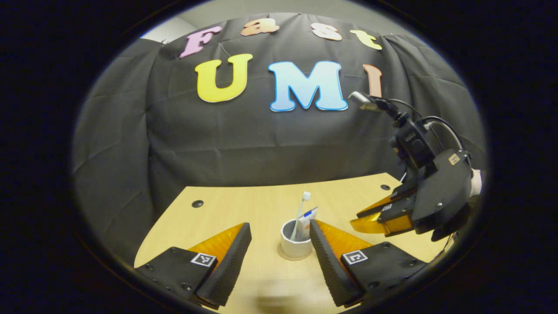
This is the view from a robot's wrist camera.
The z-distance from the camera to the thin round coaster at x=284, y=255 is 318 mm.
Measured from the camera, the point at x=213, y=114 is 662 mm away.
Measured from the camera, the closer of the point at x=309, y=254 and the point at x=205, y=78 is the point at x=309, y=254.
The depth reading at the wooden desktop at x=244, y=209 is 543 mm.
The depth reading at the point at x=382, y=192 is 583 mm.
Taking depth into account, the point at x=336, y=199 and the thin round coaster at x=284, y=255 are 376 mm apart.
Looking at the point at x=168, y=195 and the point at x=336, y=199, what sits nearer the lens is the point at x=336, y=199.
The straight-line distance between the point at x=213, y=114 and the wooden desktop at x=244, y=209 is 571 mm.
